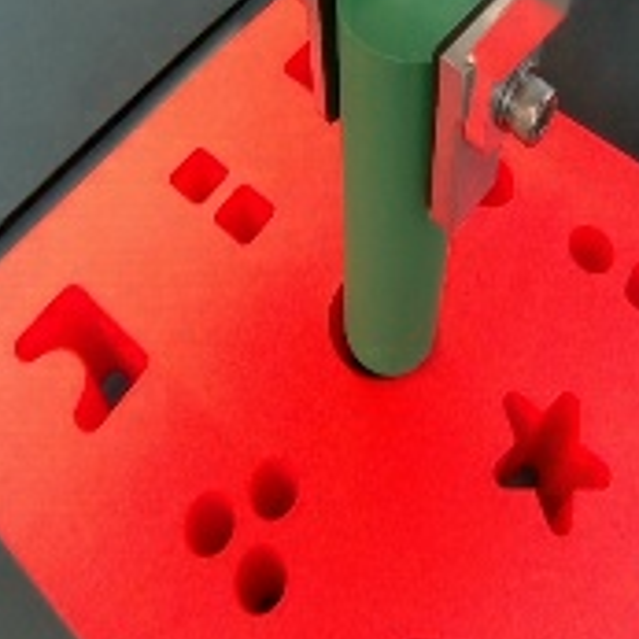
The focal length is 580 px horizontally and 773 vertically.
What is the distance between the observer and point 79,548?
0.573 ft

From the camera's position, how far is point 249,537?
0.174 m

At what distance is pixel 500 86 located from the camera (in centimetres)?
10.3

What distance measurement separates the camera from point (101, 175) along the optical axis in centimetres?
23.2

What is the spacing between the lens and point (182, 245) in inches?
8.56

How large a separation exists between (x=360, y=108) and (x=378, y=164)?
11mm

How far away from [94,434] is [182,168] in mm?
88

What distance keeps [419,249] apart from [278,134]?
0.361 feet

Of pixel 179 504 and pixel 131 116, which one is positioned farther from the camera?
pixel 131 116

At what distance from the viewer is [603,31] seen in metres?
0.260

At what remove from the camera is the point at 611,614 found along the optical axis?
16.2 cm

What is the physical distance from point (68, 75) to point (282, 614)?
0.233 m

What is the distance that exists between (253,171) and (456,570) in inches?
5.31

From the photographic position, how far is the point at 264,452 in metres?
0.184

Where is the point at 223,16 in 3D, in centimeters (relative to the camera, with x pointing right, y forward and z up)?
(-5.8, 34.5, 13.8)

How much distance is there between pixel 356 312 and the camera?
0.572 feet

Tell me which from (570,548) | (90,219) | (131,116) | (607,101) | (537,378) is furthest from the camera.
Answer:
(131,116)

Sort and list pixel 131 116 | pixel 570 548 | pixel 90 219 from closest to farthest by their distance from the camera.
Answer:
1. pixel 570 548
2. pixel 90 219
3. pixel 131 116

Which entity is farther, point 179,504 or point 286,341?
point 286,341

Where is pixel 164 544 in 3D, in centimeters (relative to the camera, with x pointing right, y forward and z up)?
(-4.4, 17.4, -4.8)

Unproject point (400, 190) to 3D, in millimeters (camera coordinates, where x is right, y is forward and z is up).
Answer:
(19, 134, 23)

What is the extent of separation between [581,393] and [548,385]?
0.011 m

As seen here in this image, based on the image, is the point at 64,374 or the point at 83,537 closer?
the point at 83,537
